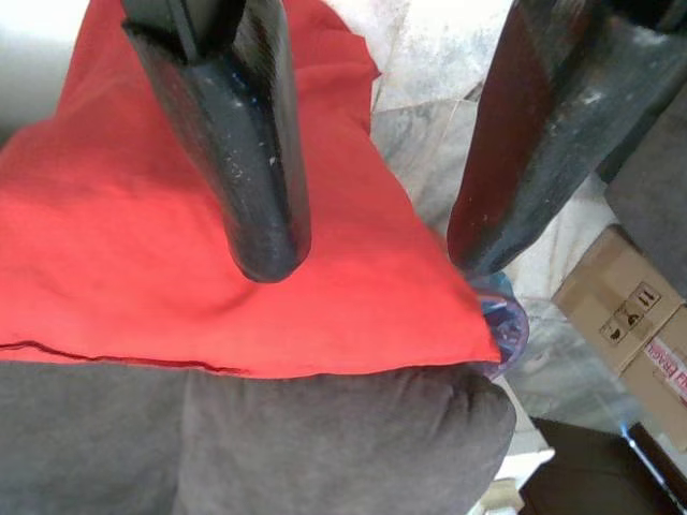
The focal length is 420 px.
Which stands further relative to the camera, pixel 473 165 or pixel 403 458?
pixel 403 458

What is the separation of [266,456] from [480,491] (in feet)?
0.59

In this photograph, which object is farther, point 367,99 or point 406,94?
point 406,94

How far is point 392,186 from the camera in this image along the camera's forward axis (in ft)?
1.17

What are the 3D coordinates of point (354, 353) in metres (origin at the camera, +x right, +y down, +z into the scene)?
(0.005, 0.057, 0.268)

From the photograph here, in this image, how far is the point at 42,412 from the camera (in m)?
0.36

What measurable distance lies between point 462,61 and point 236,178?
2.350ft

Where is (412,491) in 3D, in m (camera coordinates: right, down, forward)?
(0.048, 0.167, 0.307)

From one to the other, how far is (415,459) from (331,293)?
0.461 feet

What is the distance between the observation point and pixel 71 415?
1.207 feet

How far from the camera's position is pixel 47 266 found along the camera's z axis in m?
0.21

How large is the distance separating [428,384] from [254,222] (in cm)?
27.0

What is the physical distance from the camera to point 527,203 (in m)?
0.07

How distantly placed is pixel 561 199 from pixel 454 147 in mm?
748

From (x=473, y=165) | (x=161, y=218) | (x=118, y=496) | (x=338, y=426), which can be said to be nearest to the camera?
(x=473, y=165)

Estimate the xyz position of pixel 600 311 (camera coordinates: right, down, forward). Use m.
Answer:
(0.581, 0.112, 0.961)

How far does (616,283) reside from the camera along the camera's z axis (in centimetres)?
92.9

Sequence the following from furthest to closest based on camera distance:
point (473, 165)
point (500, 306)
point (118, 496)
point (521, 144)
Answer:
point (500, 306), point (118, 496), point (473, 165), point (521, 144)

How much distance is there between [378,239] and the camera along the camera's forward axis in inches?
11.39

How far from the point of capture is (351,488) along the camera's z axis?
30.0 cm

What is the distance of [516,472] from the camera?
0.89m

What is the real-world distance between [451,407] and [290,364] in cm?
13.1

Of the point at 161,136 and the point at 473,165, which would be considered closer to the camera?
the point at 473,165
